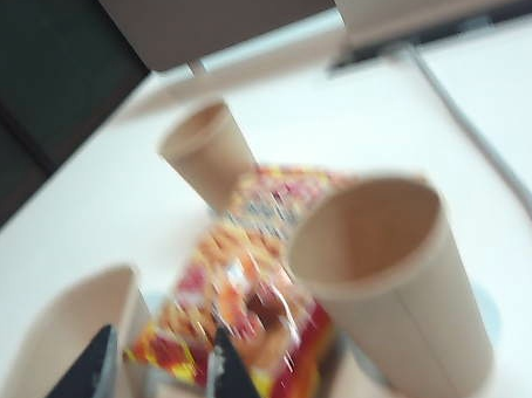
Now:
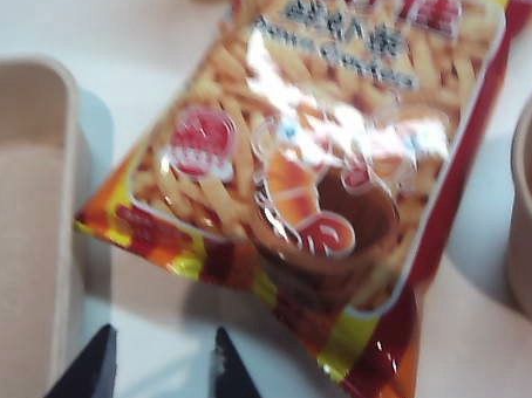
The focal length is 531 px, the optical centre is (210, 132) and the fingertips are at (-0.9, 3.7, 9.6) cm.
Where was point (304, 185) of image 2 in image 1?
[237, 300]
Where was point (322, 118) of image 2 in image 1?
[252, 263]
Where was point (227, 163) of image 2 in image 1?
[201, 295]
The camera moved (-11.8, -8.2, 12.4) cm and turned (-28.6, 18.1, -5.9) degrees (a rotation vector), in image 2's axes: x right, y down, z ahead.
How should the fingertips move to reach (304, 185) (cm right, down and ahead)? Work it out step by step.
Same point in image 1: (237, 300)
Lens distortion: small
Without the rotation = (237, 300) rotated by (28.6, -18.1, 5.9) degrees = (60, 21)
Parallax in x = 60 - 304 = -244 px
Pixels from centre = 60 - 210 = -150 px
Depth = (focal length · move right - pixels from centre · move ahead) / parallax = (531 · (-11.8) - (-150) · 12.4) / (-244) = (-6265.8 - (-1860)) / (-244) = -4405.8 / (-244) = 18.1 cm
Right of the camera = (x - centre x) · depth / focal length = (304 - 210) · 18.1 / 531 = 3.2 cm
Down from the camera = (y - centre y) · depth / focal length = (185 - 132) · 18.1 / 531 = 1.8 cm
Offset = (right, down, depth) - fingertips = (3.2, 1.8, 18.1) - (-0.9, 3.7, 9.6) = (4.1, -1.9, 8.5) cm
Between the fingers? no
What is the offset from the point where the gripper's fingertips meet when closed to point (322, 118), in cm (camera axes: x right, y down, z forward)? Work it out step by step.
Same point in image 1: (252, 263)
Lens distortion: small
Without the rotation = (252, 263) rotated by (28.6, -18.1, 5.9) degrees = (78, -15)
Parallax in x = 78 - 322 = -244 px
Pixels from centre = 78 - 210 = -132 px
Depth = (focal length · move right - pixels from centre · move ahead) / parallax = (531 · (-11.8) - (-132) · 12.4) / (-244) = (-6265.8 - (-1636.8)) / (-244) = -4629 / (-244) = 19.0 cm
Right of the camera = (x - centre x) · depth / focal length = (322 - 210) · 19.0 / 531 = 4.0 cm
Down from the camera = (y - centre y) · depth / focal length = (118 - 132) · 19.0 / 531 = -0.5 cm
Offset = (right, down, depth) - fingertips = (4.0, -0.5, 19.0) - (-0.9, 3.7, 9.6) = (4.9, -4.2, 9.4) cm
Between the fingers? no
